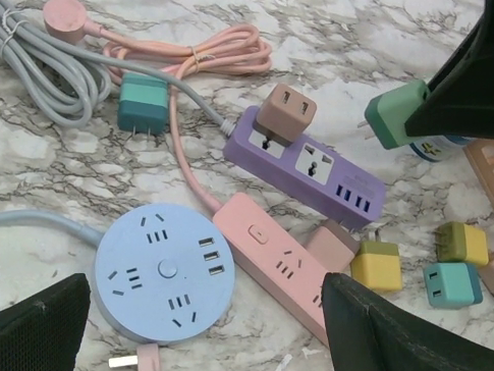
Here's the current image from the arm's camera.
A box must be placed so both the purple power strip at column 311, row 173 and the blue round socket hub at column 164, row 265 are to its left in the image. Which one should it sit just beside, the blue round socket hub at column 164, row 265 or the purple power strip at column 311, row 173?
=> the purple power strip
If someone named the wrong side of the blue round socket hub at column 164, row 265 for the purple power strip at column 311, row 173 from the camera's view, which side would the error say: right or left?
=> left
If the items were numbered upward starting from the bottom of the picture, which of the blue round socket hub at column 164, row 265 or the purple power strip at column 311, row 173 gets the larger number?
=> the purple power strip
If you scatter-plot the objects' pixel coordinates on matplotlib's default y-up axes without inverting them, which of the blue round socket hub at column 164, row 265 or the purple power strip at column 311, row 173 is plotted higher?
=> the blue round socket hub
